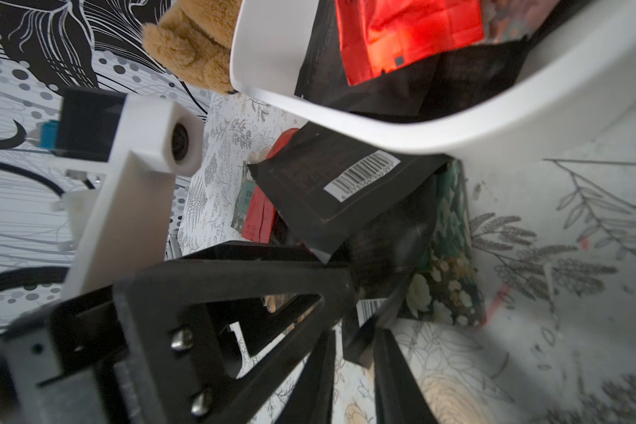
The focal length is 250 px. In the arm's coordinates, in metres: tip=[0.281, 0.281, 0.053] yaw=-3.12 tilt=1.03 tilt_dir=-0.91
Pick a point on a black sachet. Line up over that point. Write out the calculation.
Black sachet: pixel (363, 337)
Going straight down, the gripper lands at: (412, 330)
Offset right in the picture: about -0.016 m
Offset up in the picture: about -0.003 m
Picture right, in the arm's axes = (cos(yaw), sin(yaw)) = (cos(-3.12), sin(-3.12)) = (-1.000, -0.022)
Picture up, in the arm's axes = (-sin(yaw), cos(yaw)) = (0.022, -1.000)
Move = offset right * picture right + offset up * picture up = -0.016 * (-1.000, -0.022) + (-0.003) * (0.022, -1.000) = (0.016, 0.003) m
Goal = tip + move = (0.281, 0.281) + (0.016, 0.003) = (0.297, 0.284) m
Length of the move = sqrt(0.016^2 + 0.003^2) = 0.016 m
Lined up already (within 0.02 m)? 0.016 < 0.02, so yes
